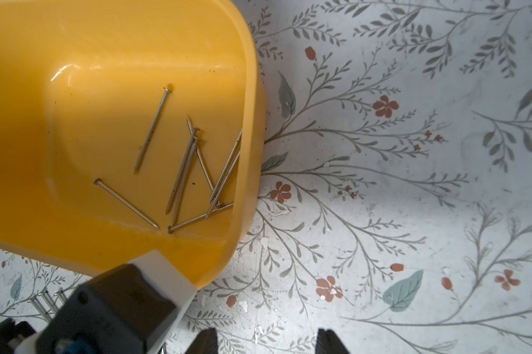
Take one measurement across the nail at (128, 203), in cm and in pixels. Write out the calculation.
Real size: about 7.1 cm
Opposite edges: (95, 179), (155, 223)
Size in the image = sqrt((155 - 95)^2 + (223 - 179)^2) = 74 px
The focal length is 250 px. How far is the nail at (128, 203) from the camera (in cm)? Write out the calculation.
Distance = focal length * real size / size in the image = 250 * 7.1 / 74 = 24.0 cm
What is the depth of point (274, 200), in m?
0.195
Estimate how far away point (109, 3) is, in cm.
15.6
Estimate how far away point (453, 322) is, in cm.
16.7
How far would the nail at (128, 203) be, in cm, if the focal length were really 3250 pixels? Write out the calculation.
Distance = focal length * real size / size in the image = 3250 * 7.1 / 74 = 311.8 cm
